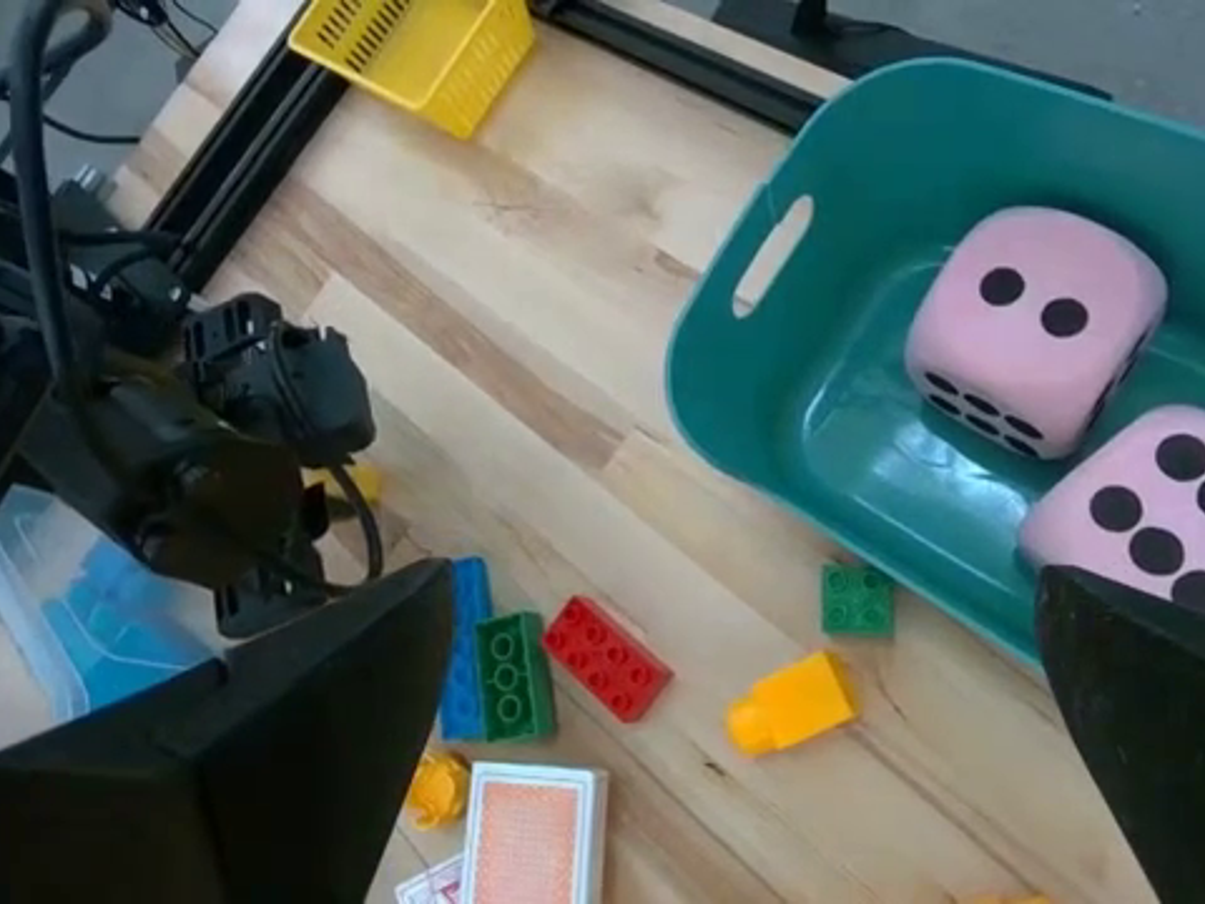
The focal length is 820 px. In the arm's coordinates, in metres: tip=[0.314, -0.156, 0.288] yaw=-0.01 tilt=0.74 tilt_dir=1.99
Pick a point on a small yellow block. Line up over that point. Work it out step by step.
Small yellow block: at (435, 799)
Where the gripper would land: (924, 679)
Error right in the image ≈ -0.254 m
Error up in the image ≈ -0.061 m
Image right, in the arm's axes = (cos(yaw), sin(yaw)) = (cos(-0.01), sin(-0.01)) = (1.000, -0.010)
Image up, in the arm's axes = (-sin(yaw), cos(yaw)) = (0.010, 1.000)
Move = error right × image right + error up × image up = -0.254 × (1.000, -0.010) + (-0.061) × (0.010, 1.000) = (-0.255, -0.058) m
New position = tip + move = (0.314, -0.156) + (-0.255, -0.058) = (0.059, -0.214) m
Length of the move = √((-0.255)² + (-0.058)²) = 0.262 m
Already lined up (within 0.02 m)? 0.262 ≥ 0.02, so no
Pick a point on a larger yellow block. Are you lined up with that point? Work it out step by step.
Larger yellow block: at (799, 701)
Where the gripper would land: (924, 679)
Error right in the image ≈ -0.053 m
Error up in the image ≈ -0.010 m
Image right, in the arm's axes = (cos(yaw), sin(yaw)) = (cos(-0.01), sin(-0.01)) = (1.000, -0.010)
Image up, in the arm's axes = (-sin(yaw), cos(yaw)) = (0.010, 1.000)
Move = error right × image right + error up × image up = -0.053 × (1.000, -0.010) + (-0.010) × (0.010, 1.000) = (-0.053, -0.009) m
New position = tip + move = (0.314, -0.156) + (-0.053, -0.009) = (0.261, -0.165) m
Length of the move = √((-0.053)² + (-0.009)²) = 0.054 m
Lined up (within 0.02 m)? 0.054 ≥ 0.02, so no
